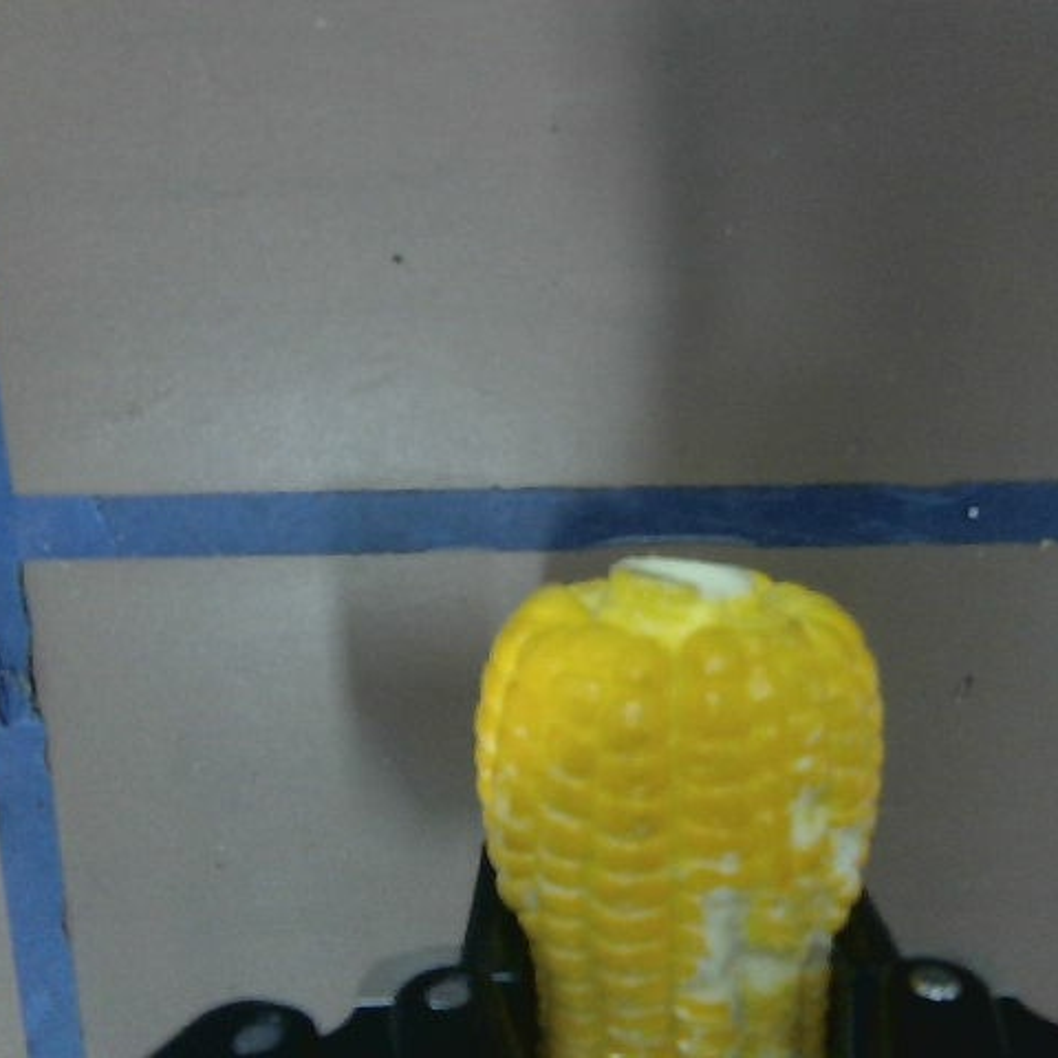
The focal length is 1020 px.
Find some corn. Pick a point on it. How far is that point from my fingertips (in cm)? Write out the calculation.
Where the fingertips would meet: at (658, 899), depth ≈ 16.0 cm
Corn: at (677, 721), depth ≈ 11.1 cm
Ahead = object depth - fingertip depth = 11.1 - 16.0 = -4.9 cm
Right of the fingertips ≈ -0.2 cm
Down from the fingertips ≈ -3.7 cm
Distance = sqrt(ahead^2 + right^2 + down^2) = sqrt((-4.9)^2 + (-0.2)^2 + (-3.7)^2) = 6.1 cm
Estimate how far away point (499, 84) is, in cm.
14.5
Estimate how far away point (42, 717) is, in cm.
16.4
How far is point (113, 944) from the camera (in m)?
0.174
